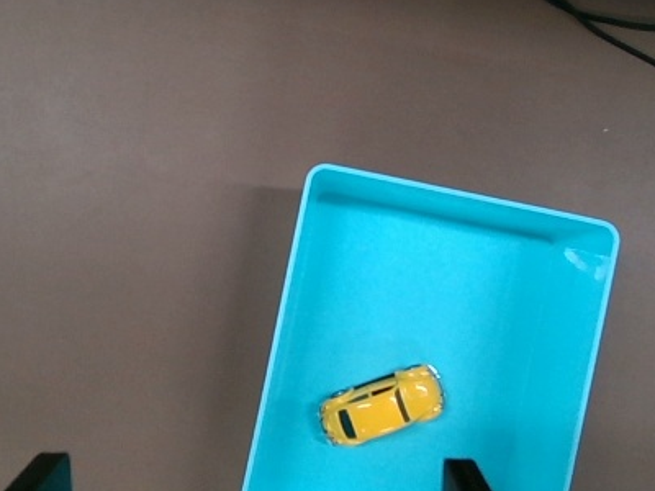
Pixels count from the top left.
Operator: Depth estimate for the yellow beetle car, please. Answer in cm. Round it. Spell it out.
Robot: Fifty-four centimetres
Operator: How far must the fingertips go to be at the turquoise bin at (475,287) (cm)? Round it. Spell it out.
Robot: Forty-three centimetres
Operator: left/right distance from the fingertips to the yellow beetle car
Answer in cm. Round it. Spell it out.
Robot: Right seven centimetres
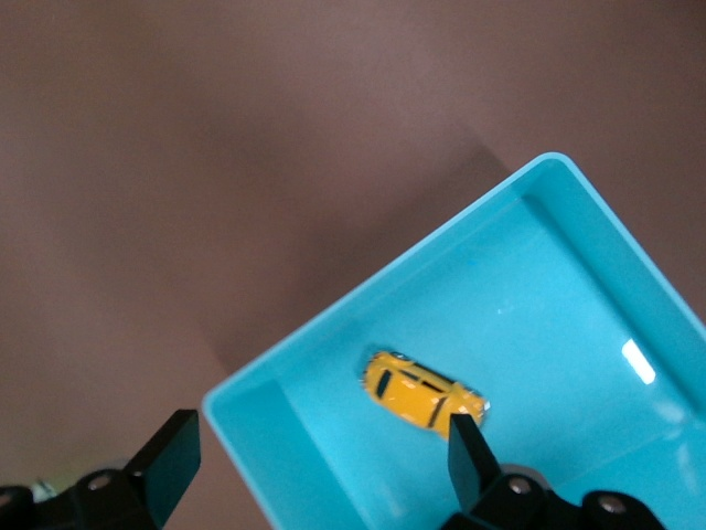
Operator: Depth estimate for the turquoise bin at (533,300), please. Answer in cm. Round it. Spell it out.
Robot: Thirty-three centimetres
Operator: How far must the fingertips go to be at the yellow beetle car (cm)? Round it. Spell it out.
Robot: Eighteen centimetres
Operator: left/right distance from the fingertips to the turquoise bin
Answer in cm. Round it. Spell it out.
Robot: Right fifteen centimetres
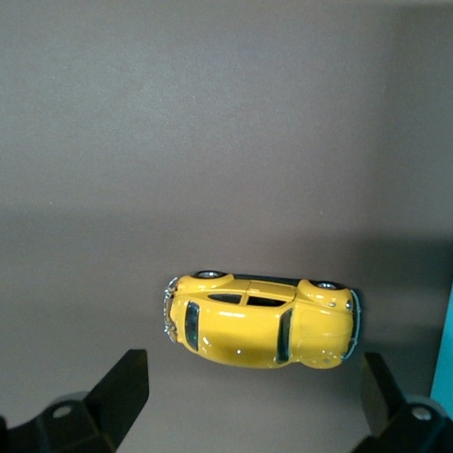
Operator: Depth estimate for the yellow beetle car, please. Answer in cm. Round it. Spell it out.
Robot: Eighteen centimetres
